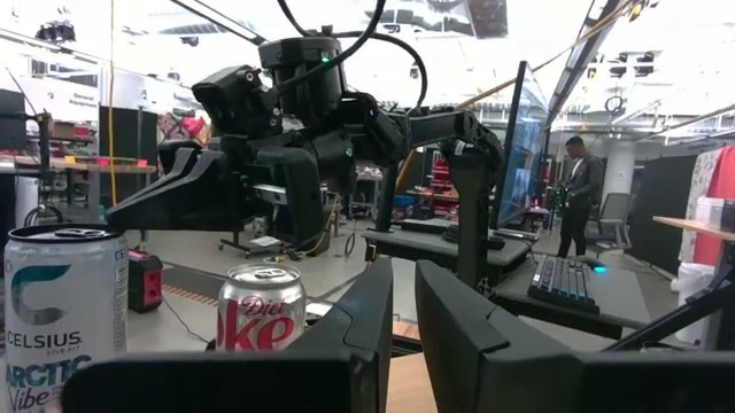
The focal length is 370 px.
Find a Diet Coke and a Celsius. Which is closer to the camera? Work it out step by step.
Diet Coke: pixel (261, 309), depth ≈ 25.7 cm
Celsius: pixel (63, 303), depth ≈ 19.3 cm
Compare the depths: 19.3 < 25.7
Answer: Celsius
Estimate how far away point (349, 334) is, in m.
0.063
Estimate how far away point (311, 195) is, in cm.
23.9
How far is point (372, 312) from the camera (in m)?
0.071
